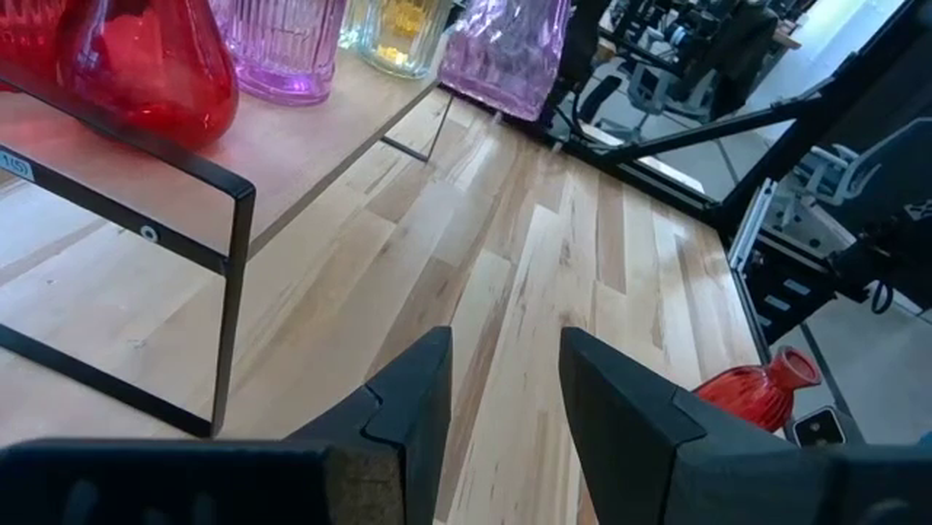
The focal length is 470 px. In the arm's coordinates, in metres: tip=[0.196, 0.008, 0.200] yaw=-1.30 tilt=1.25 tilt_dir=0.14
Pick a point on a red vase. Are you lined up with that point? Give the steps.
Red vase: at (143, 60)
Where the gripper would land if lowered vertically: below the picture
Gap right in the picture ≈ -0.144 m
Gap up in the picture ≈ 0.129 m
Picture right, in the arm's axes = (cos(yaw), sin(yaw)) = (cos(-1.30), sin(-1.30)) = (0.267, -0.964)
Picture up, in the arm's axes = (-sin(yaw), cos(yaw)) = (0.964, 0.267)
Move = gap right * picture right + gap up * picture up = -0.144 * (0.267, -0.964) + 0.129 * (0.964, 0.267) = (0.086, 0.173) m
Target = tip + move = (0.196, 0.008) + (0.086, 0.173) = (0.282, 0.181) m
Distance to move = sqrt(0.086^2 + 0.173^2) = 0.193 m
Lined up (within 0.02 m)? 0.193 >= 0.02, so no
